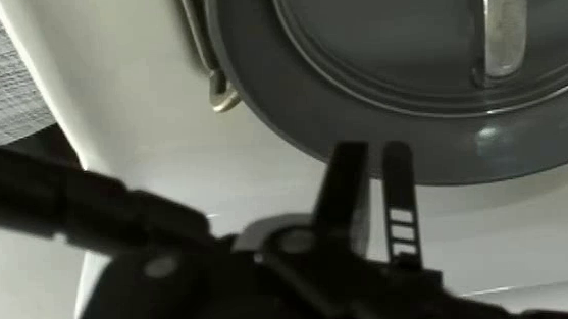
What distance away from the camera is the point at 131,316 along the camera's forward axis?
0.348ft

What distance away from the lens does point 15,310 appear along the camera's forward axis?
670 millimetres

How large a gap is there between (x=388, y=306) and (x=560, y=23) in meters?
0.233

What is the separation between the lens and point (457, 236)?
45.6cm

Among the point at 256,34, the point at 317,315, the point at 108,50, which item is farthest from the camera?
the point at 108,50

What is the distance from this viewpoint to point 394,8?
0.292 meters

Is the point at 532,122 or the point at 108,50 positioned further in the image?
the point at 108,50

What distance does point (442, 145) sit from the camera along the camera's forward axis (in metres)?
0.336

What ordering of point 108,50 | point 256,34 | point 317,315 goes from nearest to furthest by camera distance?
point 317,315, point 256,34, point 108,50

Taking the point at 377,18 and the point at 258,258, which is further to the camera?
the point at 377,18

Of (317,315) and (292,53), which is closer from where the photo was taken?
(317,315)

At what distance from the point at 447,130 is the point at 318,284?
23.6 centimetres

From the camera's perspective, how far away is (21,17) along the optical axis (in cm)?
35.7

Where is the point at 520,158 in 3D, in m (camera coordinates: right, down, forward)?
(0.108, 0.000, 0.332)

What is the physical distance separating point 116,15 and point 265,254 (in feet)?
0.882

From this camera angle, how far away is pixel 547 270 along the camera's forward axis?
446mm

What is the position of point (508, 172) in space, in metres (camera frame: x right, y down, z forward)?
(0.103, 0.007, 0.335)

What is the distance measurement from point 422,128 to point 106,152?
0.591 feet

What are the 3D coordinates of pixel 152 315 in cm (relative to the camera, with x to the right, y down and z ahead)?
(-1.7, 2.0, 10.6)

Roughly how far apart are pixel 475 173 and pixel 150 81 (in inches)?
6.70

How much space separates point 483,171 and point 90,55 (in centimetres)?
19.6

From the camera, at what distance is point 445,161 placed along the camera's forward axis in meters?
0.339

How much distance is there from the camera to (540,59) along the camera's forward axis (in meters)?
0.306
